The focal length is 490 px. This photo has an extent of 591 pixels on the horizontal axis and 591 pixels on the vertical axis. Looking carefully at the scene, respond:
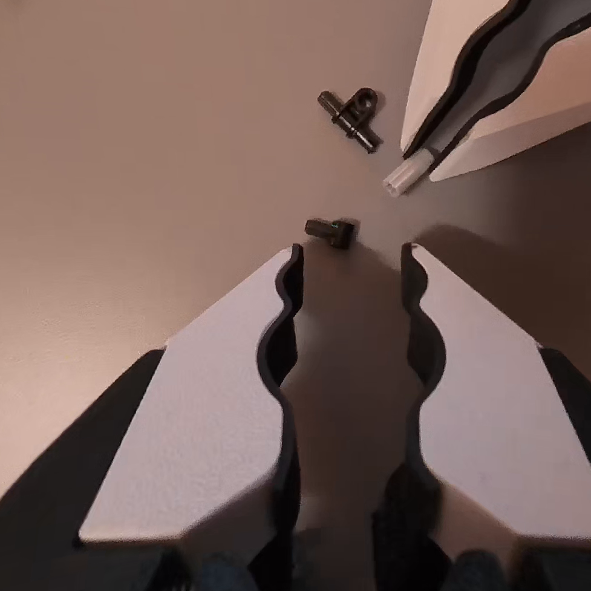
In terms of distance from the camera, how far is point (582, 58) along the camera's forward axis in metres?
0.104

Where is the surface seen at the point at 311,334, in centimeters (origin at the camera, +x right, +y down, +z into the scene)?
(0.6, 1.3, 16.1)

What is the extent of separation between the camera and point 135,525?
0.066 meters

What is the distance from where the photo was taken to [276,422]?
79mm

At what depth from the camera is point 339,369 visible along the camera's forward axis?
161 mm

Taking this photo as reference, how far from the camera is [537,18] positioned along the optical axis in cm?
15.8

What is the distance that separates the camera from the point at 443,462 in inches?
2.73

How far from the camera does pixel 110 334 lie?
0.535 feet

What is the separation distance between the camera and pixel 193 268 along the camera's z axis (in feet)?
0.532

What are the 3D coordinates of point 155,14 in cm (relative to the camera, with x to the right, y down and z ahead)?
(-4.3, -8.8, 16.2)

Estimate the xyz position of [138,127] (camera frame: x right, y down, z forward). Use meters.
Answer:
(-0.048, -0.053, 0.163)

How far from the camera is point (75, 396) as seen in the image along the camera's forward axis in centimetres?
16.3
